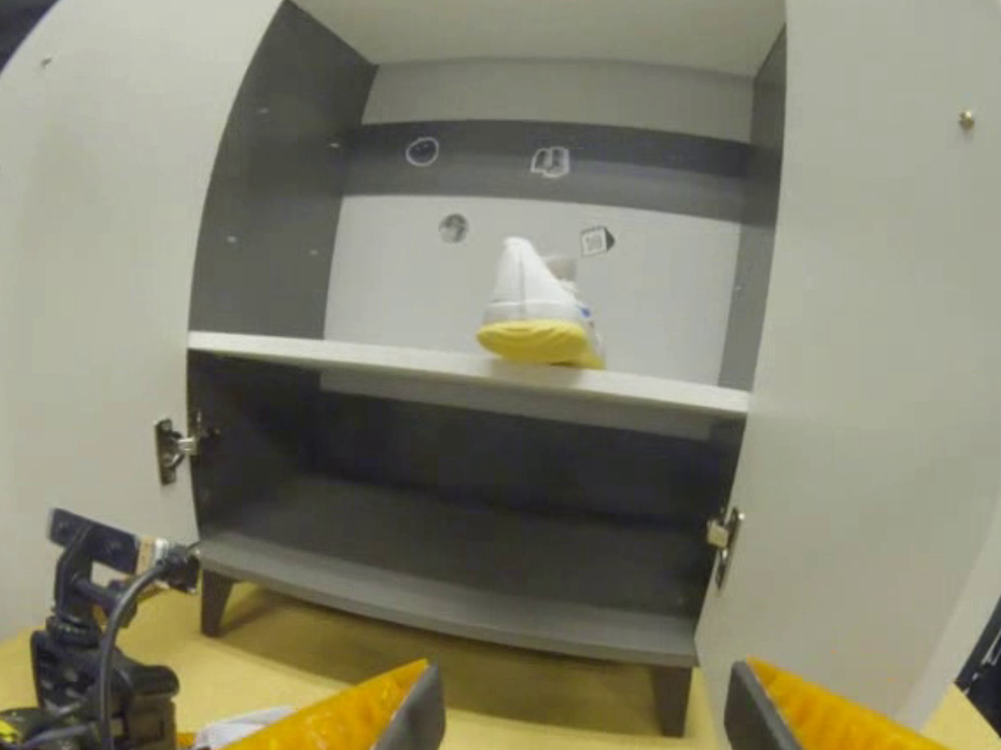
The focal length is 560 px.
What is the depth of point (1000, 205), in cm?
10.8
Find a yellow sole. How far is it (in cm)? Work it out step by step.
Pixel: (519, 340)
Opposite edges: (481, 344), (589, 344)
Span in pixels = 589 - 481 = 108 px
Physical span ~ 6.5 cm
Distance from the camera = focal length * physical span / span in pixels = 560 * 6.5 / 108 = 33.7 cm
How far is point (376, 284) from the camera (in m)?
0.64
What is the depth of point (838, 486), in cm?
20.9
